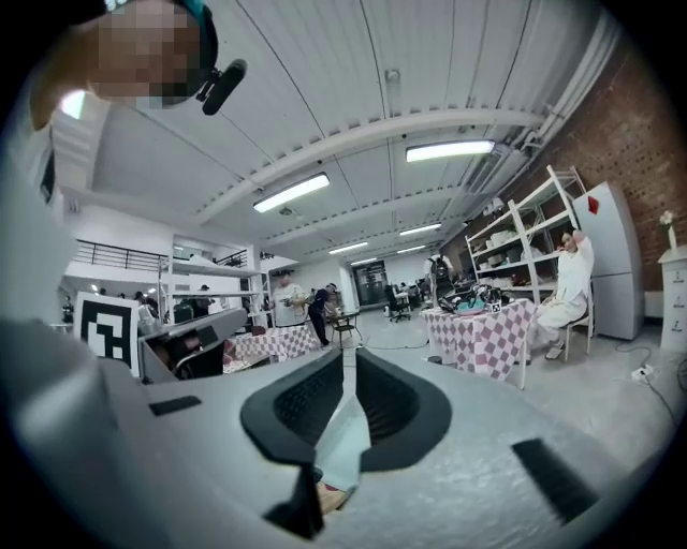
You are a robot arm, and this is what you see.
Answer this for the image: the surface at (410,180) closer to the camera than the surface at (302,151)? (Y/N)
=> N.
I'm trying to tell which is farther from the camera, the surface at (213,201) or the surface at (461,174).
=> The surface at (461,174).
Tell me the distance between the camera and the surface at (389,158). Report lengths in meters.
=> 2.07 m.
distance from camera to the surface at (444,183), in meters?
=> 2.82 m.
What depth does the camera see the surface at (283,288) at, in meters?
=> 2.51 m.
